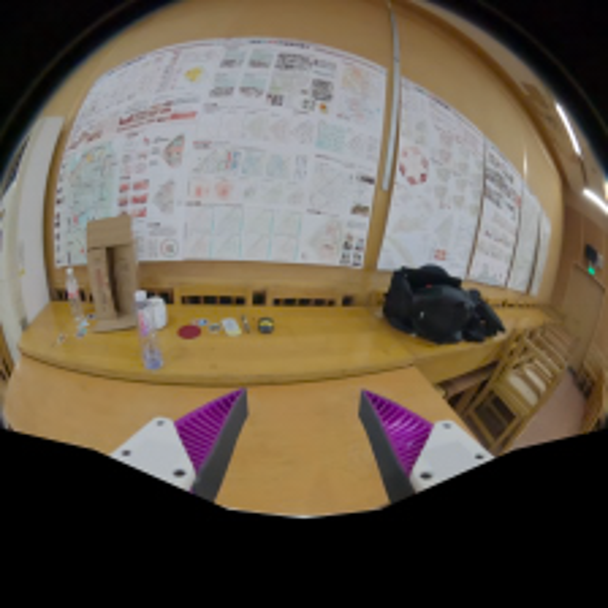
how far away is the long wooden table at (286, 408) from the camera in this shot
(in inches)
24.0
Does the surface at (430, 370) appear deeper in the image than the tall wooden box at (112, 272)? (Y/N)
Y
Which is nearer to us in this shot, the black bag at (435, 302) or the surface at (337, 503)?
surface at (337, 503)
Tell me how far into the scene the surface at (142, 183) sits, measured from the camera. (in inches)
27.9
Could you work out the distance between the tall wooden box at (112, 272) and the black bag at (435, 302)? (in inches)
51.4
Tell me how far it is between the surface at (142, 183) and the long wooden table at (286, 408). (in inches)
39.6
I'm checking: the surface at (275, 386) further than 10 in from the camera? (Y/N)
Y
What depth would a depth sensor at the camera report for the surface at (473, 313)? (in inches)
37.0
